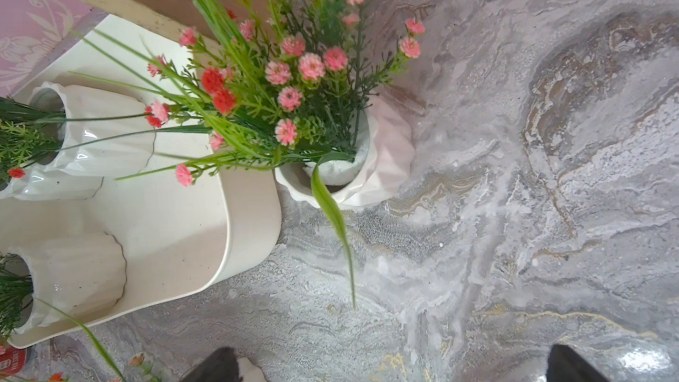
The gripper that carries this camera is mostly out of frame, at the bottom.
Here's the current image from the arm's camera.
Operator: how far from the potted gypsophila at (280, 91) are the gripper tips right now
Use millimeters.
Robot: 116 mm
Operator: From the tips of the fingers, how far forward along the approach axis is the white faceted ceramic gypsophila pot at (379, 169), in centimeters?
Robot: 13.3 cm
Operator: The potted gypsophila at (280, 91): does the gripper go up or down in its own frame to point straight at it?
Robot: up
